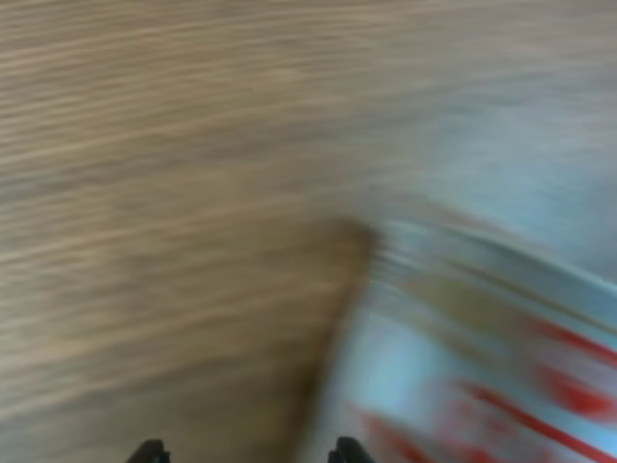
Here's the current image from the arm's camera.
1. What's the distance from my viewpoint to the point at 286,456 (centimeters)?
The distance between the lens and the point at 286,456 is 16.3cm.
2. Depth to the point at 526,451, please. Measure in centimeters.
The z-distance from the camera to the point at 526,451 is 13.2cm.
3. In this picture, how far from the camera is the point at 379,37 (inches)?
The distance between the lens and the point at 379,37 is 6.8in.
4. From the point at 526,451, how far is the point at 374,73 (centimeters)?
Between the point at 526,451 and the point at 374,73, the distance is 10.5cm.
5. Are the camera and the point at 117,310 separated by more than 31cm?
No.
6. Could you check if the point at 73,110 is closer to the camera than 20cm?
Yes.
